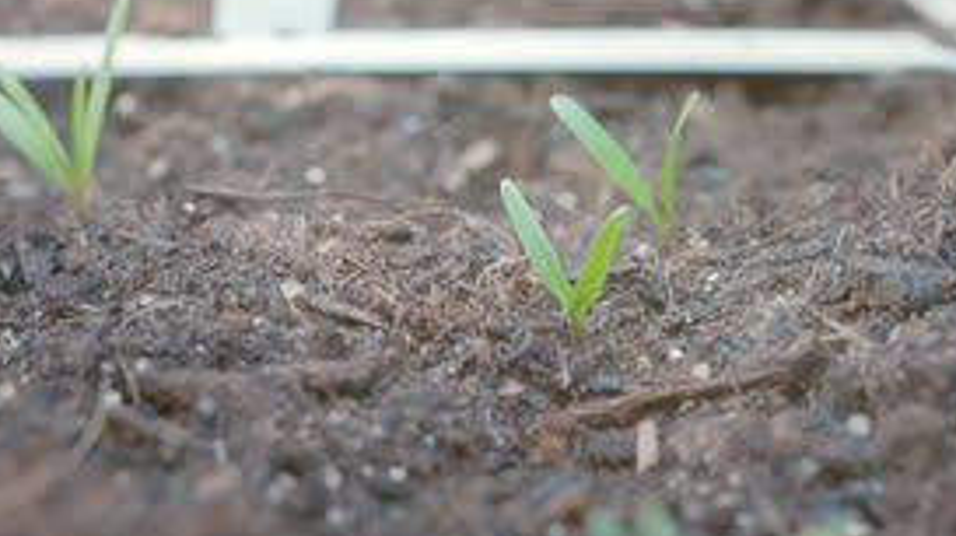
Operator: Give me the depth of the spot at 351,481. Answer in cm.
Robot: 30.7
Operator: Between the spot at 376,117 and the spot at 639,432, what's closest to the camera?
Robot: spot at 639,432
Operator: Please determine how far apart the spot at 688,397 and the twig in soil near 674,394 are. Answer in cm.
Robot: 0.3
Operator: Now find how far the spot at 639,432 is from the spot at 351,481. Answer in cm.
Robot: 6.2
